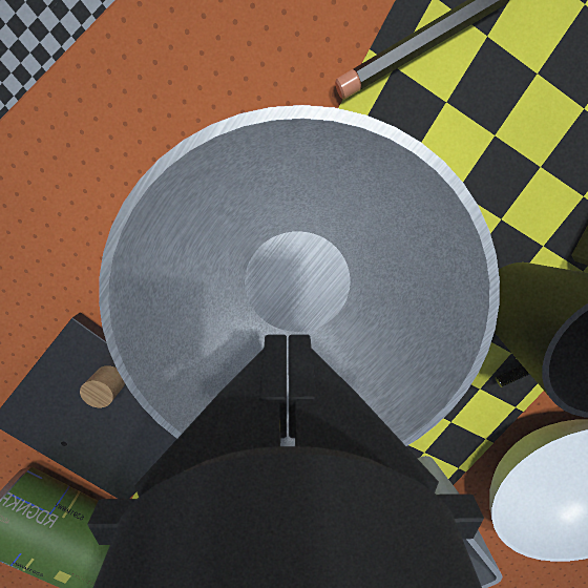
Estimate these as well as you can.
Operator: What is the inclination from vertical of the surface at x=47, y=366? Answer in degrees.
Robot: roughly 90 degrees
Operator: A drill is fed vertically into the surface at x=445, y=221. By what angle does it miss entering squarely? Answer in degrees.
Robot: roughly 57 degrees
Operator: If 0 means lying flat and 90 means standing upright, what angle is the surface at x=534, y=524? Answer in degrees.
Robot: roughly 49 degrees
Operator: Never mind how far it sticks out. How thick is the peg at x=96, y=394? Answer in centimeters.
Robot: roughly 2.1 centimeters
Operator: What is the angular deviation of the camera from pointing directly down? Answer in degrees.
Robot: roughly 20 degrees
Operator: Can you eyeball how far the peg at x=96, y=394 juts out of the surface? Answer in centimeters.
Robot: roughly 1.7 centimeters
